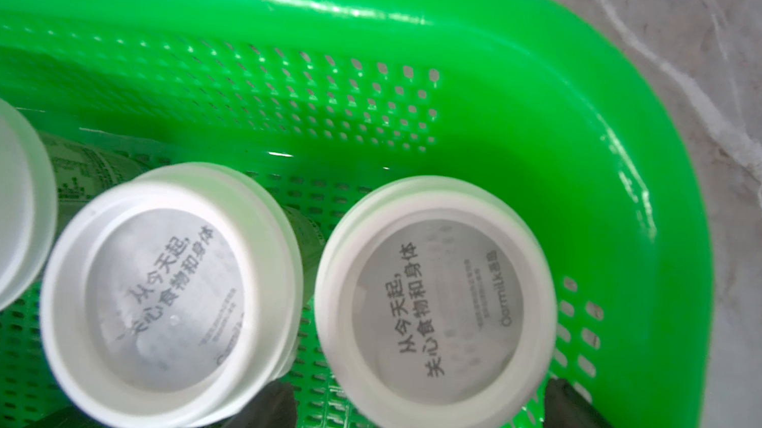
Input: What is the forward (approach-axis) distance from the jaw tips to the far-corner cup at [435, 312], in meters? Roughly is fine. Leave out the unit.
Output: 0.01
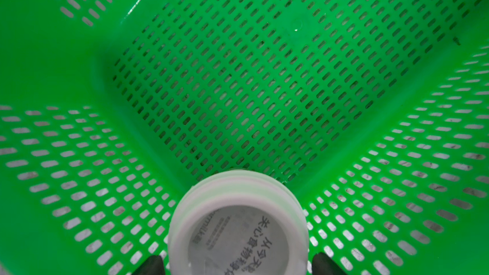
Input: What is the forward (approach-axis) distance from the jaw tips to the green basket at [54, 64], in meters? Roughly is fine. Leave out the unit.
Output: 0.08
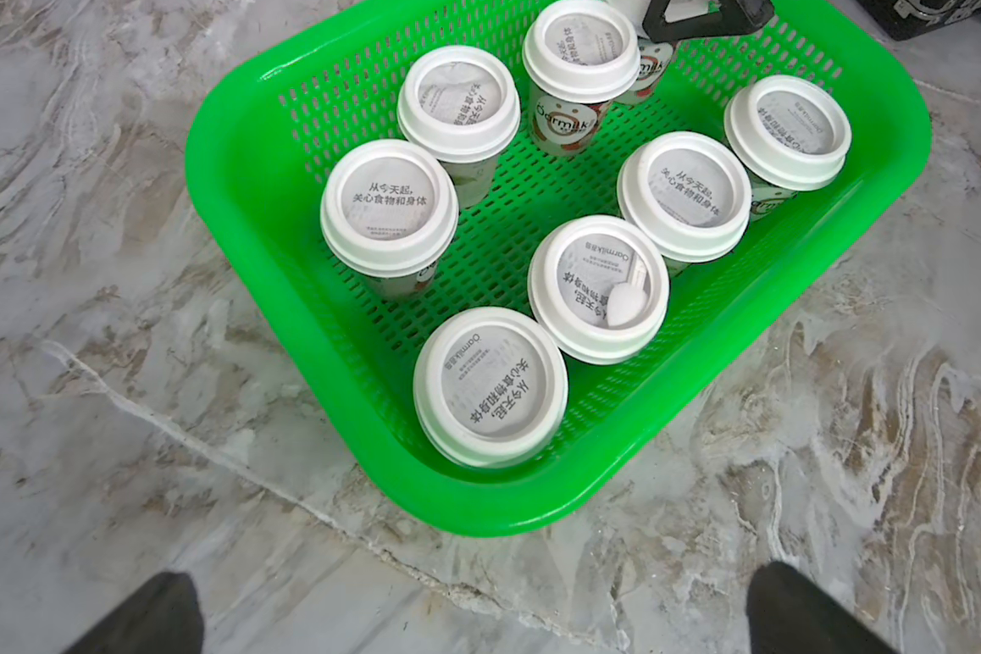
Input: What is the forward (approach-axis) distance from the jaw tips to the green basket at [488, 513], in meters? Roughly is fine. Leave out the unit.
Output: 0.10
